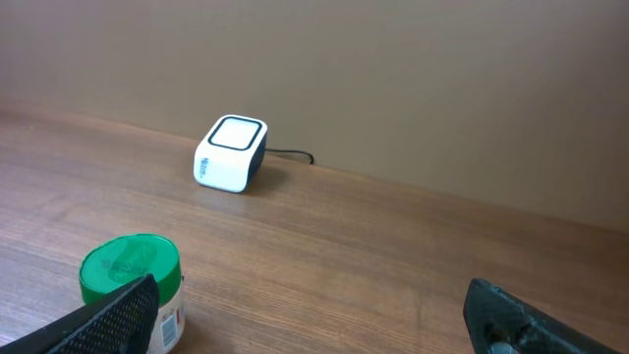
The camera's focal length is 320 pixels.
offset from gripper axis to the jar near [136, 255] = left by 132 millimeters; down by 81 millimeters
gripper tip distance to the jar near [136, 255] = 194 millimeters
